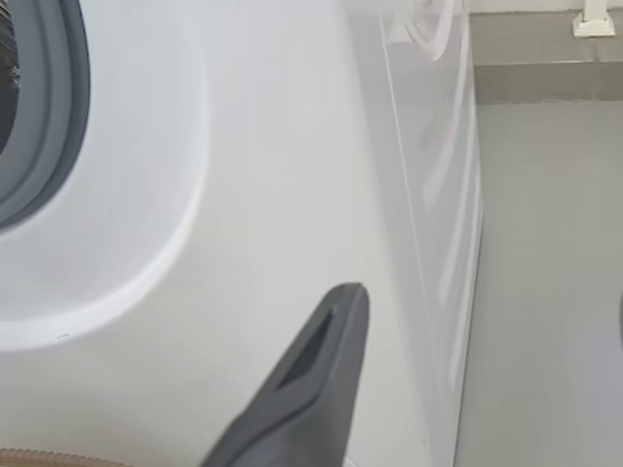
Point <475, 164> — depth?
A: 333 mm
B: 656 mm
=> B: 656 mm
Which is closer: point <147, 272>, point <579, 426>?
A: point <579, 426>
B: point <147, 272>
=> B: point <147, 272>
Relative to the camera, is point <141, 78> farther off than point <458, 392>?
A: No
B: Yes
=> A: No
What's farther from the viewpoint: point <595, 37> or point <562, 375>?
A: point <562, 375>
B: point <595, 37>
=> B: point <595, 37>
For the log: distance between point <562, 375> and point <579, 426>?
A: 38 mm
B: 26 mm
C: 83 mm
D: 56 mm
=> D: 56 mm
